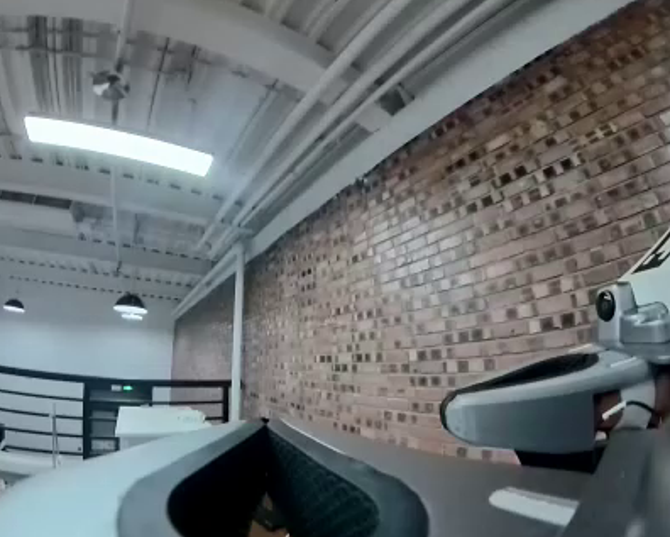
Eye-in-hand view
Say whether the point at x=345, y=363 sits closer to the lens than the point at x=210, y=224 does.
yes
Quick check: how far is the point at x=345, y=363 from the point at x=51, y=185? Give it in feet.
9.9 feet
what is distance of the point at x=51, y=185 to the camera
Give it in feet.
4.7 feet
